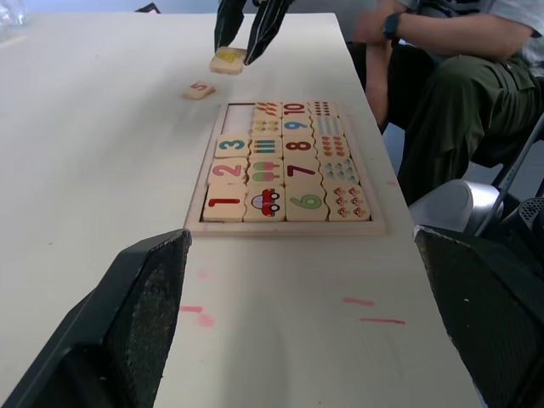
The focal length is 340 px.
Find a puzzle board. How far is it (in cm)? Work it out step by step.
Pixel: (284, 170)
Opposite edges: (201, 169), (365, 167)
Size in the image = √((365 - 201)² + (169 - 167)²) = 164 px
True size ≈ 13.5 cm
Distance from the camera = focal length × true size / size in the image = 340 × 13.5 / 164 = 28.0 cm
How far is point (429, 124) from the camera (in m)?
0.817
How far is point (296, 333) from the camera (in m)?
0.169
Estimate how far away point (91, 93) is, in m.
0.399
